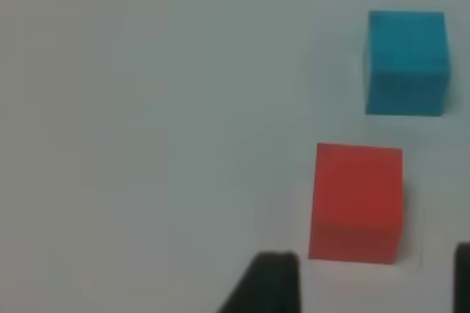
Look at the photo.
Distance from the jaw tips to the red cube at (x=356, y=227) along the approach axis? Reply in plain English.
Counting only the direction the gripper points, the red cube at (x=356, y=227) is ahead of the jaw tips by 207 mm.
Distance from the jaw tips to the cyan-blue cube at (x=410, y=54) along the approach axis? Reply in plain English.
Counting only the direction the gripper points, the cyan-blue cube at (x=410, y=54) is ahead of the jaw tips by 286 mm.
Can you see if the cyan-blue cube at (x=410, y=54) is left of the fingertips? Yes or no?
no
